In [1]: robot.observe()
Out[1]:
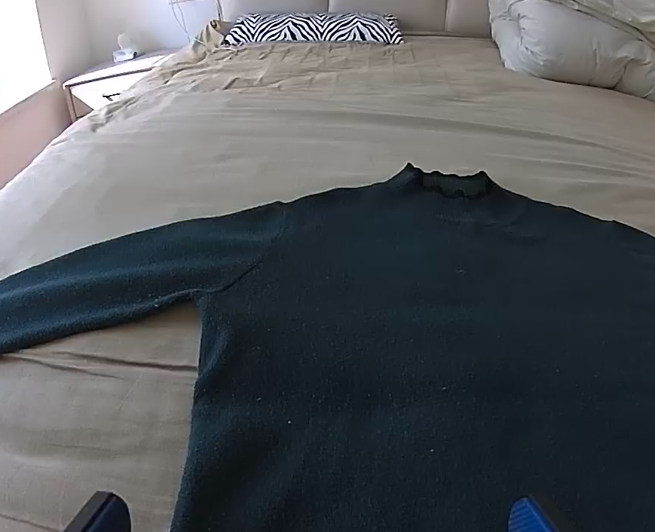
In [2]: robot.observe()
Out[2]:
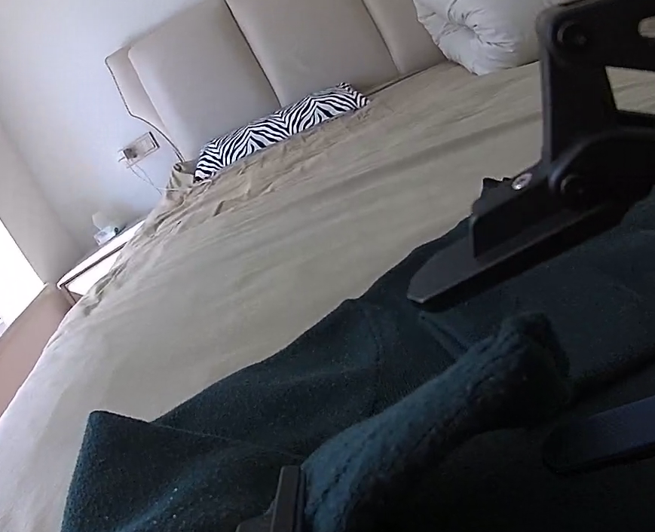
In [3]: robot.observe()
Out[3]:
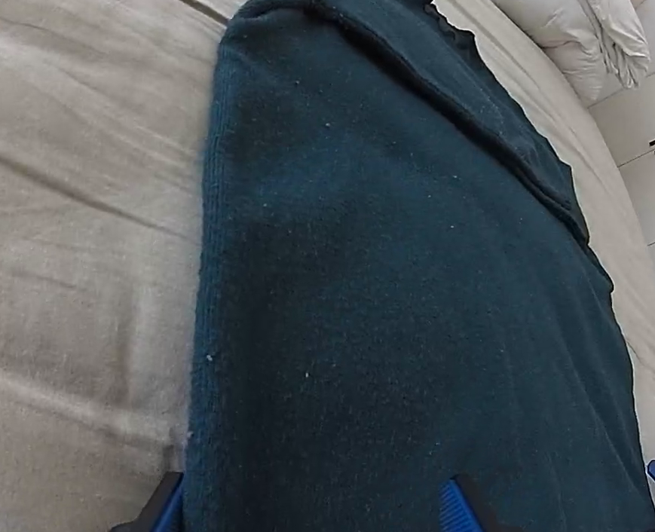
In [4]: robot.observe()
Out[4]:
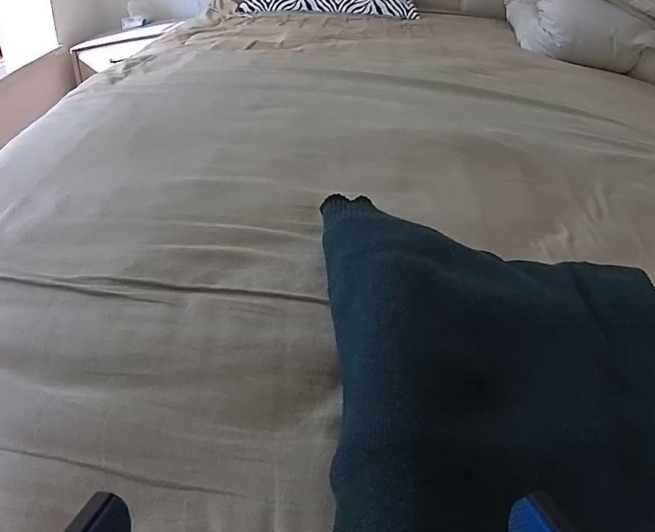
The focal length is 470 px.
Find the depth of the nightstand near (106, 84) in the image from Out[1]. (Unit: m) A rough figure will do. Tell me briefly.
Its depth is about 1.49 meters.
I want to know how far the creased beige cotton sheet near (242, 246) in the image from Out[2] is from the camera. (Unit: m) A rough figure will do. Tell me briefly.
It's about 0.51 meters away.
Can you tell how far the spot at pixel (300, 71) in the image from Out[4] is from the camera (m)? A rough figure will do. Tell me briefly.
About 0.71 meters from the camera.
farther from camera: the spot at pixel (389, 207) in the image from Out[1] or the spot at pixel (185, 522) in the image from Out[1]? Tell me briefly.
The spot at pixel (389, 207) in the image from Out[1] is farther.
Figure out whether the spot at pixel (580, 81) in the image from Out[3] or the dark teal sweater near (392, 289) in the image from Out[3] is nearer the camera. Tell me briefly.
The dark teal sweater near (392, 289) in the image from Out[3].
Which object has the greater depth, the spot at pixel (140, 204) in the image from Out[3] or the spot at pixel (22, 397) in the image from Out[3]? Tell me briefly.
The spot at pixel (140, 204) in the image from Out[3].
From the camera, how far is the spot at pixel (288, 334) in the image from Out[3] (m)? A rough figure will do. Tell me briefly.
0.14 meters from the camera.
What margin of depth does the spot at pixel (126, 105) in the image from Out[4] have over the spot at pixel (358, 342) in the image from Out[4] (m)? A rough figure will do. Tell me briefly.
0.38 meters more distance.
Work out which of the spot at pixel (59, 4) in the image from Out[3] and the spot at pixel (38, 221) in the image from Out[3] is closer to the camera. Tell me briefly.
The closer one is the spot at pixel (38, 221) in the image from Out[3].
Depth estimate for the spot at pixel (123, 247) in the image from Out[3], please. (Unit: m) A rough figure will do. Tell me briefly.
Estimated at 0.12 meters.
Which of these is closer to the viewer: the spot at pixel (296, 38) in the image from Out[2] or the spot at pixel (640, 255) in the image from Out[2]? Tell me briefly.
The spot at pixel (640, 255) in the image from Out[2] is closer.
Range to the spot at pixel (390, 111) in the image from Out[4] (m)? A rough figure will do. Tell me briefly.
Approximately 0.57 meters.
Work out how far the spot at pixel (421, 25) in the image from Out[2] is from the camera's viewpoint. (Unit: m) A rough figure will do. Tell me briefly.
Maybe 1.40 meters.
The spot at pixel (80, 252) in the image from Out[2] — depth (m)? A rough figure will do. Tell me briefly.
1.77 meters, roughly.
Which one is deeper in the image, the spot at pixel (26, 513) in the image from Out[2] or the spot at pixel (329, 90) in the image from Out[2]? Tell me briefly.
The spot at pixel (329, 90) in the image from Out[2] is further away.
